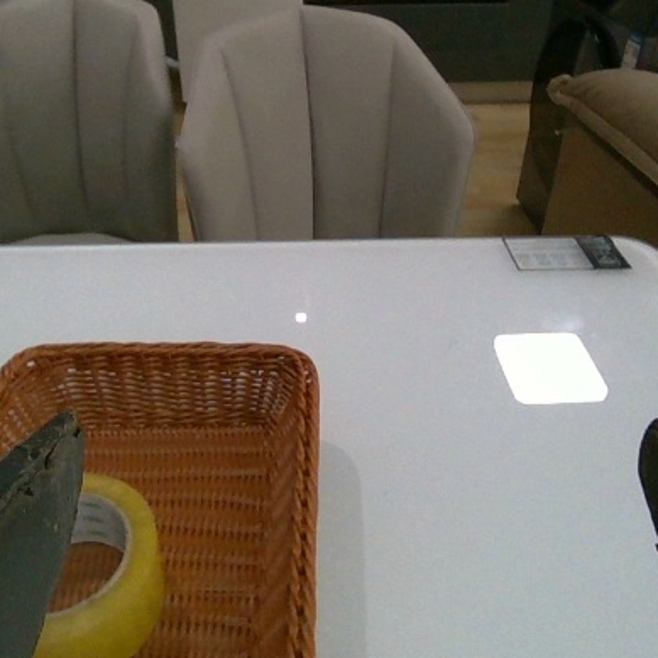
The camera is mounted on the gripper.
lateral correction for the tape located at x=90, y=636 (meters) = left: 0.122
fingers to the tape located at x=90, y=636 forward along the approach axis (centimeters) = 13.6
